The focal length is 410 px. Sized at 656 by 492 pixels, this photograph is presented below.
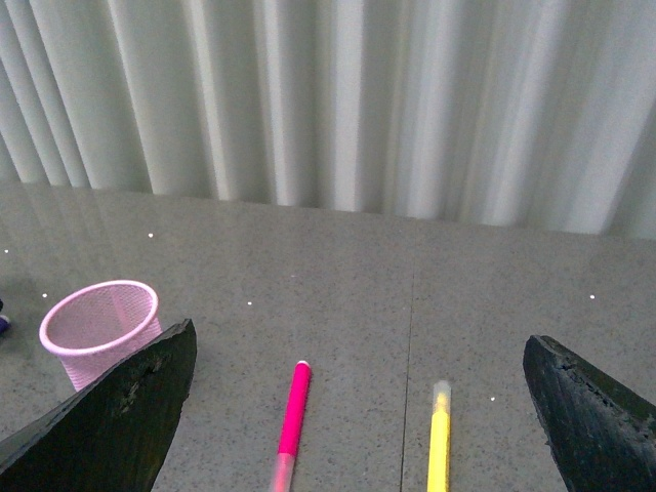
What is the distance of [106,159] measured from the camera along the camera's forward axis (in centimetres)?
75.6

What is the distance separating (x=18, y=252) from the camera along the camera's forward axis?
1.960 ft

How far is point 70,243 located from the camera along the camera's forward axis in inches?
24.37

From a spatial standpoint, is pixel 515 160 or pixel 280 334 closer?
pixel 280 334

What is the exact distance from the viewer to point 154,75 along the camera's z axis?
0.661 m

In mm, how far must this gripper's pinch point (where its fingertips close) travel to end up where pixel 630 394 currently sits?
55

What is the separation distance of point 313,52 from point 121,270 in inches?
16.77

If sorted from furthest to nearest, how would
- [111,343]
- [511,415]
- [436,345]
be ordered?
[436,345] → [511,415] → [111,343]

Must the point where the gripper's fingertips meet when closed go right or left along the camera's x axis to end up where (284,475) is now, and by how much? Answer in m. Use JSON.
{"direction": "left", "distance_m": 0.041}

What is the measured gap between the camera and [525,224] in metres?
0.678

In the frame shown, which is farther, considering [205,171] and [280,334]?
[205,171]

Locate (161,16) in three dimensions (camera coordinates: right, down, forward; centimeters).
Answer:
(-25.7, -36.2, 62.4)

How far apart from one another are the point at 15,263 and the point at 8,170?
0.397 m

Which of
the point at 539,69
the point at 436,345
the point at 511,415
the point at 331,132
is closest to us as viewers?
the point at 511,415

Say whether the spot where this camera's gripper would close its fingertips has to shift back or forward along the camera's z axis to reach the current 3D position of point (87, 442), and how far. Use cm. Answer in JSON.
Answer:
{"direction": "back", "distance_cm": 3.7}

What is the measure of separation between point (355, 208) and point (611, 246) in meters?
0.397

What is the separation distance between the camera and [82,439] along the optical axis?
0.064 m

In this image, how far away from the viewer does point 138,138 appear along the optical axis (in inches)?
29.74

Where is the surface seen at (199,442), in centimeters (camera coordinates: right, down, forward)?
(-10.7, 15.9, 33.7)

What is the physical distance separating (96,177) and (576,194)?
841mm

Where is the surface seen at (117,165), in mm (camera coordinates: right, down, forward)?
(-400, -162, 770)

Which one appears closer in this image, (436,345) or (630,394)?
(630,394)

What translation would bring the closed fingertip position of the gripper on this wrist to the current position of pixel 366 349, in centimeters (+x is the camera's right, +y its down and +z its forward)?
(3.2, 8.0, 32.6)

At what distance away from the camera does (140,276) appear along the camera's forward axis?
1.780ft

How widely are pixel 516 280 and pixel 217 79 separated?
53.4 centimetres

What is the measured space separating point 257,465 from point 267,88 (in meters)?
0.546

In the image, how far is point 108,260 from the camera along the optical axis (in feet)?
1.889
